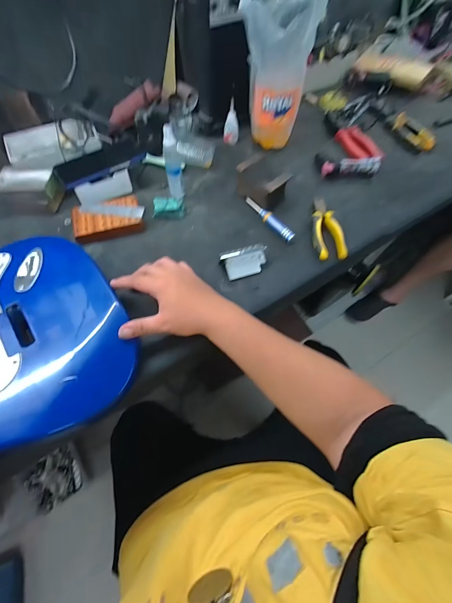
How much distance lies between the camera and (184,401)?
42.12 inches

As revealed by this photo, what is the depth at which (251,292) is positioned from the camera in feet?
1.55

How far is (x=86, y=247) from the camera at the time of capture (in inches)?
20.09

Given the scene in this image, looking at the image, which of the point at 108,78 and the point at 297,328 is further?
the point at 297,328

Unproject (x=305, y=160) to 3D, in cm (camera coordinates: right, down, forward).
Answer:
(18.4, -32.7, 64.7)

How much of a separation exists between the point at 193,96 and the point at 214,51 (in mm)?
110

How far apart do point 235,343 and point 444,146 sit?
2.362 feet

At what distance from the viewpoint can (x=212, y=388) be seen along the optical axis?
1.07 m

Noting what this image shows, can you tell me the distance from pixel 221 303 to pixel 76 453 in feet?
2.87

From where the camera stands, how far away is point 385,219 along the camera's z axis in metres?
0.53

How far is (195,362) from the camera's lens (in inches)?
42.25

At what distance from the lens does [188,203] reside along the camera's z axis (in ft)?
1.89

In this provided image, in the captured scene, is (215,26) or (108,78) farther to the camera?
(108,78)

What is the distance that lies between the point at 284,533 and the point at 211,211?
51.3 cm

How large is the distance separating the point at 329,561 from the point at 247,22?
0.75 m

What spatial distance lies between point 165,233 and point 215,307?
0.21 metres

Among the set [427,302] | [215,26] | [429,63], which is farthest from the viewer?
[427,302]

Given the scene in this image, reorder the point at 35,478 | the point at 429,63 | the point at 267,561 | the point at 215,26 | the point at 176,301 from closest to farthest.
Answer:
the point at 267,561 → the point at 176,301 → the point at 215,26 → the point at 429,63 → the point at 35,478

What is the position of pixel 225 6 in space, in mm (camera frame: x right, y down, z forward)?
(0, -507, 480)

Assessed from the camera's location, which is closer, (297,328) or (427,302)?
(297,328)

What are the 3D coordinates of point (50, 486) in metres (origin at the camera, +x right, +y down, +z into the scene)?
(-0.558, 0.589, 0.891)

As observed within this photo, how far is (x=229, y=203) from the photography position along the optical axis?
58.5 centimetres

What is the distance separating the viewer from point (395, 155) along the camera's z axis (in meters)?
0.66
